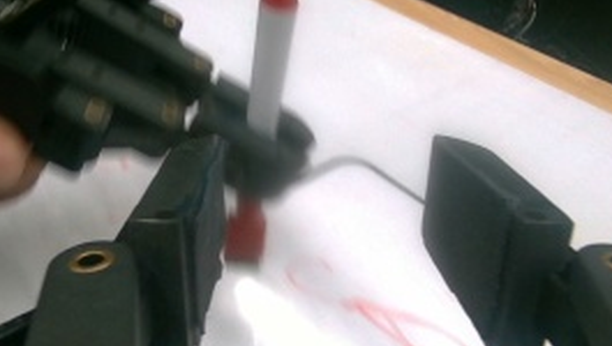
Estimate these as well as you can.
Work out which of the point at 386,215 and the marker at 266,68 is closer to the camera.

Closer: the marker at 266,68

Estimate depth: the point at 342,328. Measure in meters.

Roughly 0.226 m from the viewpoint.

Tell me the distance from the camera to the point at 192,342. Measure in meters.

Estimated at 0.078 m.

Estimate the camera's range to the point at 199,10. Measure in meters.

It's about 0.472 m away.

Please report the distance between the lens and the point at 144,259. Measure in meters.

It's about 0.072 m away.

